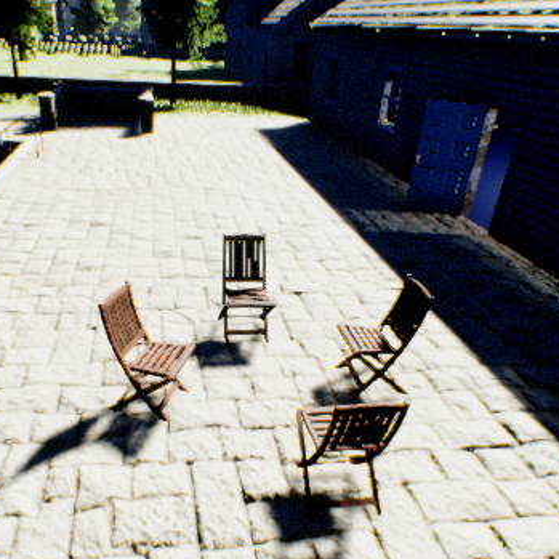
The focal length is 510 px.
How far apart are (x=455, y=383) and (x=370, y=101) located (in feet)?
38.7

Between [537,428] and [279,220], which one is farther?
[279,220]

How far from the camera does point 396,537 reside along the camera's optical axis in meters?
3.84

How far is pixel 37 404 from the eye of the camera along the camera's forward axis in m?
4.70

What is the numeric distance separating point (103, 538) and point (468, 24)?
11.1 m

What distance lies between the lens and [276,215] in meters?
10.4

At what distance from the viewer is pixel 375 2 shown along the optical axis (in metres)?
16.7

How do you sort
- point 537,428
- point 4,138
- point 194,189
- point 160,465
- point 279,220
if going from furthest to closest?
point 4,138 > point 194,189 > point 279,220 > point 537,428 > point 160,465

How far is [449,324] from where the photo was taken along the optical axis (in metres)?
6.96

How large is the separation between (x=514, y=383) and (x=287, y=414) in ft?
8.76

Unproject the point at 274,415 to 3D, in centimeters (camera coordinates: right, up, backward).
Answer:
(-6, -133, -494)

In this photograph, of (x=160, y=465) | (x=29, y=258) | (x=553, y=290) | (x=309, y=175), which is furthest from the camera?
(x=309, y=175)

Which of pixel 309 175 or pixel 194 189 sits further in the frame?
pixel 309 175

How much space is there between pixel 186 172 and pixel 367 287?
6.93 metres

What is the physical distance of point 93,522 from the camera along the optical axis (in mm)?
3619

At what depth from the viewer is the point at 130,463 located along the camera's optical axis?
13.7 ft

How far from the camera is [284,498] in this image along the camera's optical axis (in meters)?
4.04

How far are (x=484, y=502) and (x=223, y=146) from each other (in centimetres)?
1362

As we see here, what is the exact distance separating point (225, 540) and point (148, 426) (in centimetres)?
138

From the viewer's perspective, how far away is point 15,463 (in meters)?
4.02

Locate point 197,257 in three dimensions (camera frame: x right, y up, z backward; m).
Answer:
(-1.34, 0.35, -8.20)

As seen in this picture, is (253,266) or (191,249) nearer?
(253,266)

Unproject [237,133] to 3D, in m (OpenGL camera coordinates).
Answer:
(-1.52, 5.05, -18.12)
